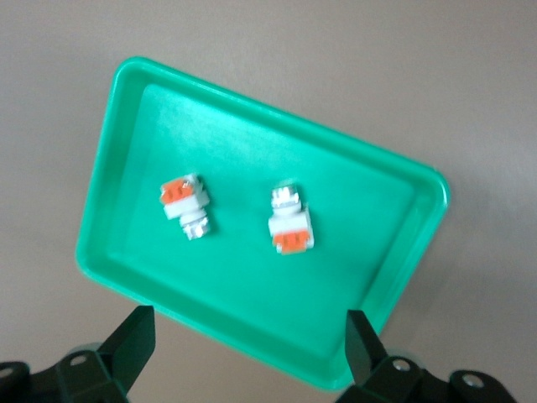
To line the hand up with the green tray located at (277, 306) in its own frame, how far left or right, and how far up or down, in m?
Right 0.017 meters, down 0.068 meters
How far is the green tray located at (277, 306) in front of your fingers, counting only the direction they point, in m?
About 0.193 meters
